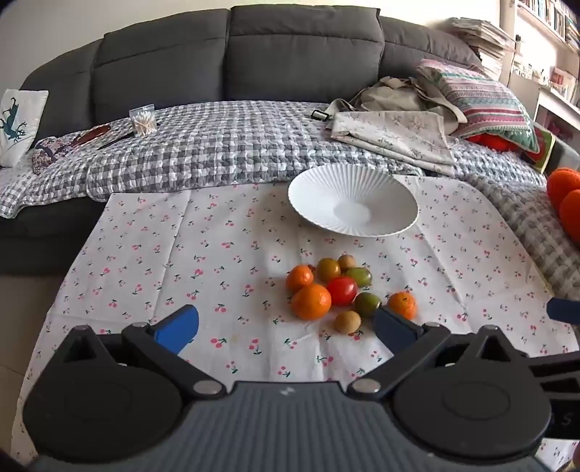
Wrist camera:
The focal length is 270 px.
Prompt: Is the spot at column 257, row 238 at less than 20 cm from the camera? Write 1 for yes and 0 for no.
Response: 0

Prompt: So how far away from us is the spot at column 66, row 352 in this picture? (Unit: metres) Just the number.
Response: 0.062

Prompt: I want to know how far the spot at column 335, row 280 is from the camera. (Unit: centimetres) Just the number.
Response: 31.4

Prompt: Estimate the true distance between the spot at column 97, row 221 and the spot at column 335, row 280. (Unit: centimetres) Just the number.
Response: 49.7

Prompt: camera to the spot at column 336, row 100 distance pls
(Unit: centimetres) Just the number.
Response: 78.0

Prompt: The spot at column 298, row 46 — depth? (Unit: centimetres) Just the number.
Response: 78.4

